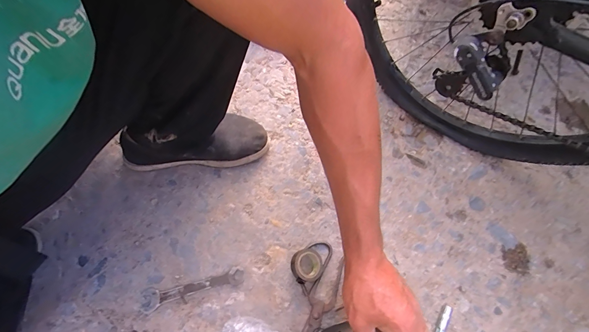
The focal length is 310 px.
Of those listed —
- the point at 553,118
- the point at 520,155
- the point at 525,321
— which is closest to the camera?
the point at 525,321

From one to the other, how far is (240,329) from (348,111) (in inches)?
13.31

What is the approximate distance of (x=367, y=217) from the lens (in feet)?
1.08

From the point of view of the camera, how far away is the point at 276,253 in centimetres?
51.6

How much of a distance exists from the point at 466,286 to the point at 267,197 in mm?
361

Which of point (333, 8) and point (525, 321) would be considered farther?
point (525, 321)

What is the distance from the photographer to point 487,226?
0.54 m

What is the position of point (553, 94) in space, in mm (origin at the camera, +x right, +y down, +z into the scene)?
(579, -160, 686)

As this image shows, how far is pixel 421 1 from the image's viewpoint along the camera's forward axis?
2.617 ft

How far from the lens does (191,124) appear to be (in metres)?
0.46

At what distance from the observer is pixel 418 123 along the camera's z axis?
643 millimetres

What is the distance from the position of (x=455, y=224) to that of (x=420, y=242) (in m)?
0.08

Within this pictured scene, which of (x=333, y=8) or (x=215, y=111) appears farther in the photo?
(x=215, y=111)

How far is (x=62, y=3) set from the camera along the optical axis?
0.604ft

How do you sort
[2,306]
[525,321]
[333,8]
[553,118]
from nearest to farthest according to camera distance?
1. [333,8]
2. [2,306]
3. [525,321]
4. [553,118]

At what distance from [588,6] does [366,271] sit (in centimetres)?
37.0

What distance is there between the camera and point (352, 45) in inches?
11.04

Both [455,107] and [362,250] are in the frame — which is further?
[455,107]

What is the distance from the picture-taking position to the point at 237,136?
547 mm

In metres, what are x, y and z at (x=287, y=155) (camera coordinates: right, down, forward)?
(-0.014, -0.020, 0.594)

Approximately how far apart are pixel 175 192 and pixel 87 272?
18.1 centimetres

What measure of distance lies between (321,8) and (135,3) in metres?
0.15

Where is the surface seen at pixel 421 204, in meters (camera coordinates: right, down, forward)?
(0.233, 0.069, 0.560)
